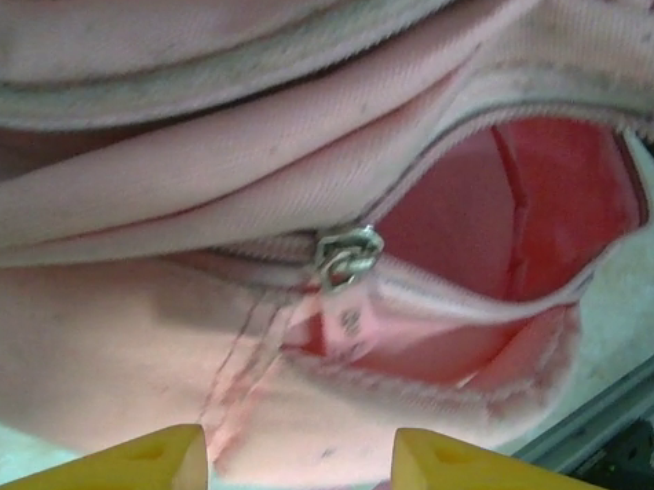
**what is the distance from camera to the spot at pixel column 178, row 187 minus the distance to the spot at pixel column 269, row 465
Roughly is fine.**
-37 millimetres

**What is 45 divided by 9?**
Five

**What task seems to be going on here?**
Probably working a bag's zipper

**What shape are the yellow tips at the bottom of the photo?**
They are tapered wedges with blunt, rounded ends.

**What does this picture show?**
It shows a close view of a worn pink fabric bag with an open zipped pocket and a reddish-pink lining, with two yellow gripper tips at the bottom edge.

